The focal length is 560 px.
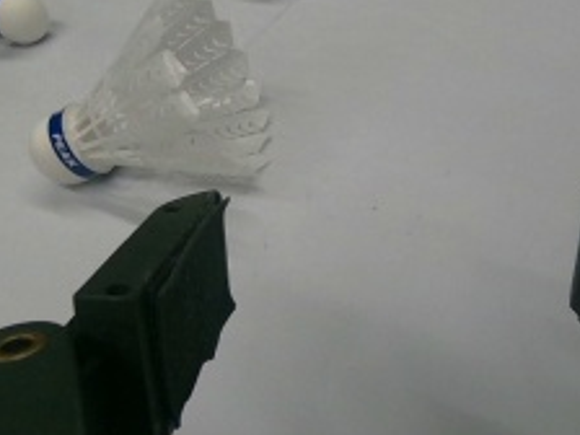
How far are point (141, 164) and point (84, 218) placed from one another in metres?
0.03

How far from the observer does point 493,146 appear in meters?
0.18

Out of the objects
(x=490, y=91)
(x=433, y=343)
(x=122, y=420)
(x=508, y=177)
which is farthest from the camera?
(x=490, y=91)

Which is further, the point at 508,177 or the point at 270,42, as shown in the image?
the point at 270,42

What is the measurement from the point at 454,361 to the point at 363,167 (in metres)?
0.08

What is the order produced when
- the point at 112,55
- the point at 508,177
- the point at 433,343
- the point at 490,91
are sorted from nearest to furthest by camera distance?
the point at 433,343
the point at 508,177
the point at 490,91
the point at 112,55

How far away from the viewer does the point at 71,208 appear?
207mm

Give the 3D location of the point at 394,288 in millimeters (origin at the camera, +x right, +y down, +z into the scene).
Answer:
(29, 19, 151)

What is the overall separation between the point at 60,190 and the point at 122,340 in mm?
158

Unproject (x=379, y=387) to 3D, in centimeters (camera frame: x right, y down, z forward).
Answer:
(2.2, 4.1, 13.3)

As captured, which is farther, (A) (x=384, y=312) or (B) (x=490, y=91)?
(B) (x=490, y=91)

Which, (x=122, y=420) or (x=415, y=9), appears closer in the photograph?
(x=122, y=420)

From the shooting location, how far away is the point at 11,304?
18.1cm

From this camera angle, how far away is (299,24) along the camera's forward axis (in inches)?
10.35

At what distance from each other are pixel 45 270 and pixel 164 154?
0.05m

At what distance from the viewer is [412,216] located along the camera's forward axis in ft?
0.55

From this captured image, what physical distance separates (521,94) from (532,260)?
7.6 cm

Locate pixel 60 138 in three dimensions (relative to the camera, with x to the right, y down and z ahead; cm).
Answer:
(-7.4, -2.6, 19.3)

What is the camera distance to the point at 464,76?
210mm

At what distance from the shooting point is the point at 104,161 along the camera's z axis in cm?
19.3

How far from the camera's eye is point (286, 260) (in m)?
0.17

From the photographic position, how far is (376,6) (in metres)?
0.26
